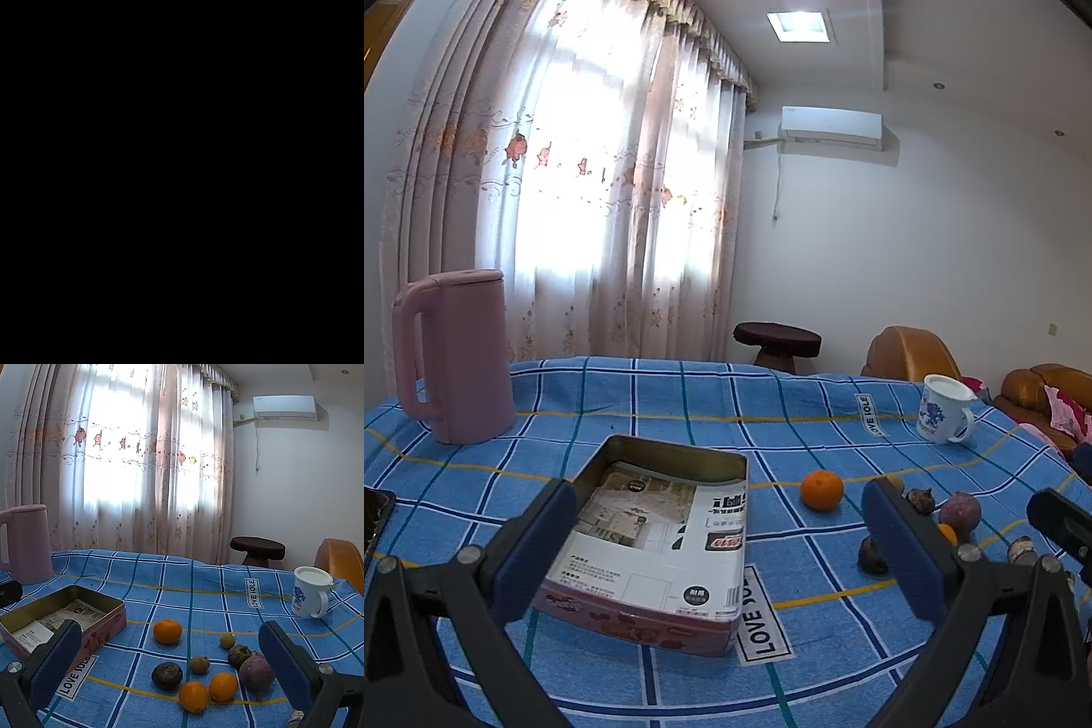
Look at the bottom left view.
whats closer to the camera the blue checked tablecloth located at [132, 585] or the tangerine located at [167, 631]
The tangerine.

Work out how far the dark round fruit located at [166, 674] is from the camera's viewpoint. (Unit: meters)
~0.233m.

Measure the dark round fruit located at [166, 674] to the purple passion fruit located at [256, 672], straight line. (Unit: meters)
~0.113m.

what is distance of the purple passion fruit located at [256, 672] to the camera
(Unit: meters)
~0.219m.

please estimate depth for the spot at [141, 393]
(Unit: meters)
~1.328m.

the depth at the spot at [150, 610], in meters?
~0.425m.

